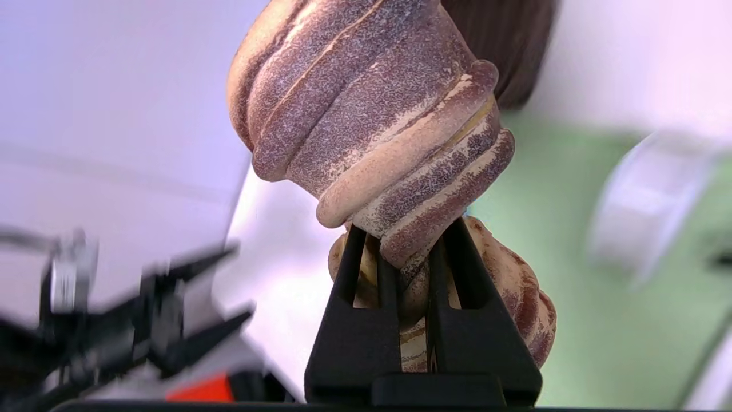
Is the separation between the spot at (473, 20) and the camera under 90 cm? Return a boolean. True
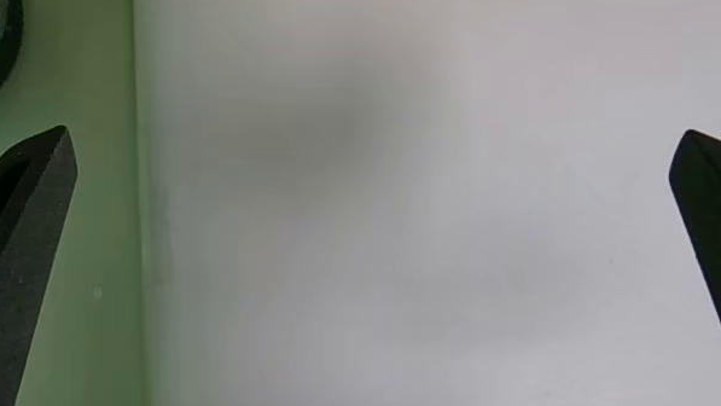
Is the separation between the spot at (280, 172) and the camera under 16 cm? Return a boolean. False
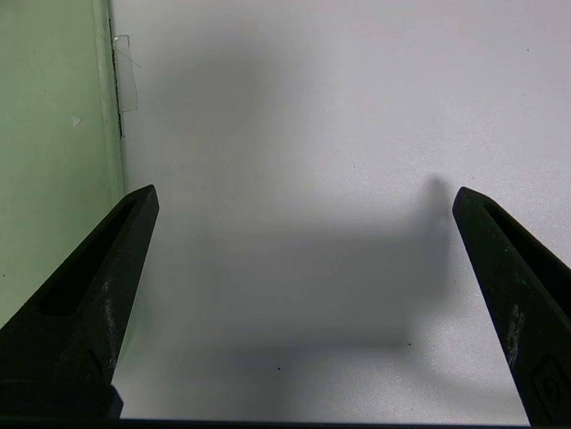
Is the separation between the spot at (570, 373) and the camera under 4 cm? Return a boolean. False
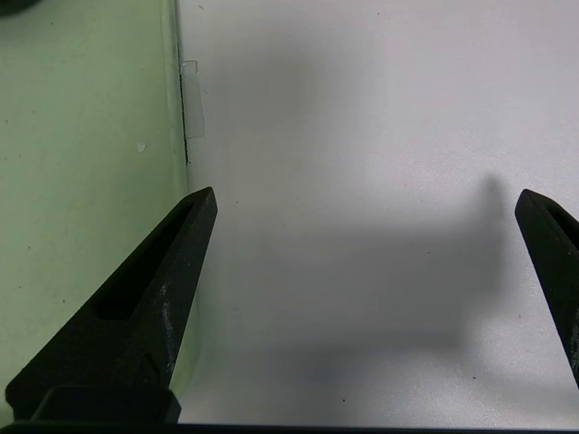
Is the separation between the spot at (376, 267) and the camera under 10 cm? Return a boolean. False
